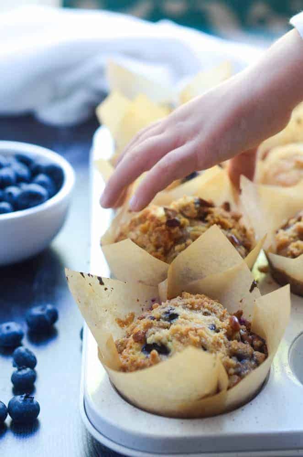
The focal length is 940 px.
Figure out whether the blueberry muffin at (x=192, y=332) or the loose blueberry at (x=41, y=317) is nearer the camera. blueberry muffin
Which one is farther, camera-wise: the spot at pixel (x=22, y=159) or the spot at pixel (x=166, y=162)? spot at pixel (x=22, y=159)
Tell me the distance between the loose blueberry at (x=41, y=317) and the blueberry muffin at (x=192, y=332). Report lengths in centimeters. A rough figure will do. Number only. 10
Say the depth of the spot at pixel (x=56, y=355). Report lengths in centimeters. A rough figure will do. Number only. 48
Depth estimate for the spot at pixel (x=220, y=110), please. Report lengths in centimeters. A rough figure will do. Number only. 48
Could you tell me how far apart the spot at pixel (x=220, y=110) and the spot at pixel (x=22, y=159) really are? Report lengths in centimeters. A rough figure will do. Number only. 16
